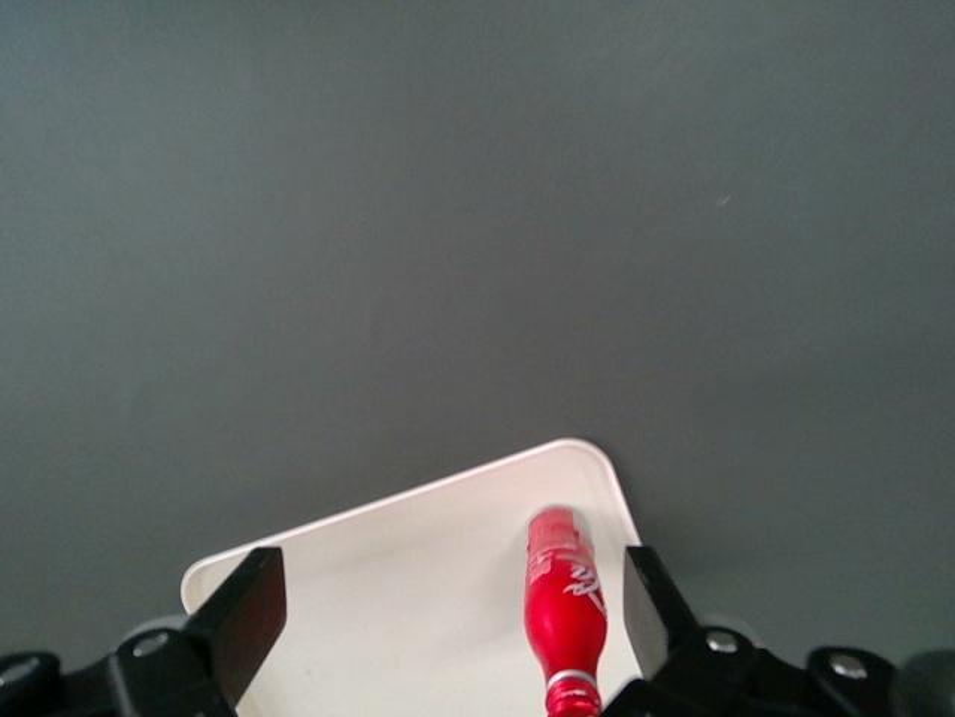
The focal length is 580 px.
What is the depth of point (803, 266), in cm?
38.8
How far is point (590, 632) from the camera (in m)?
0.271
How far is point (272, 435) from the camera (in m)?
0.432
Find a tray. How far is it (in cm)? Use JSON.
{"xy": [402, 598], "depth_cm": 45.3}
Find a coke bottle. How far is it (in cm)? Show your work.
Pixel: (563, 613)
Endpoints: (524, 611), (606, 611)
Apparent size = 606 - 524 = 82 px
Actual size: about 4.2 cm
Depth = focal length * actual size / apparent size = 580 * 4.2 / 82 = 29.7 cm
